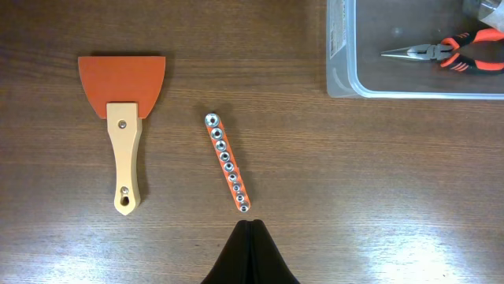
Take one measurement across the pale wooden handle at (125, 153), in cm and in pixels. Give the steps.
Physical size: about 12.6 cm
Opposite edges: (123, 103), (129, 212)
Apparent size = sqrt((129 - 123)^2 + (212 - 103)^2) = 109 px
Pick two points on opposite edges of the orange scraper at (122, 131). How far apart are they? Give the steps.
Physical size: about 17.9 cm
Opposite edges: (122, 57), (122, 213)
Apparent size = 213 - 57 = 156 px
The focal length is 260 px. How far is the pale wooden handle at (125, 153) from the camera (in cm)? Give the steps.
Depth = focal length * physical size / apparent size = 260 * 12.6 / 109 = 30.1 cm
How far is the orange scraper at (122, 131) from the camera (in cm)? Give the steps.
Depth = focal length * physical size / apparent size = 260 * 17.9 / 156 = 29.8 cm
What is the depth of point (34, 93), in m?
0.300
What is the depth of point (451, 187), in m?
0.321
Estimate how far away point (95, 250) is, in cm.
31.1
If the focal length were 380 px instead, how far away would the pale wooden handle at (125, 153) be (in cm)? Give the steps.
Depth = focal length * physical size / apparent size = 380 * 12.6 / 109 = 43.9 cm
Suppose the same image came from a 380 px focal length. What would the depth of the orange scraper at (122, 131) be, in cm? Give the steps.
Depth = focal length * physical size / apparent size = 380 * 17.9 / 156 = 43.6 cm
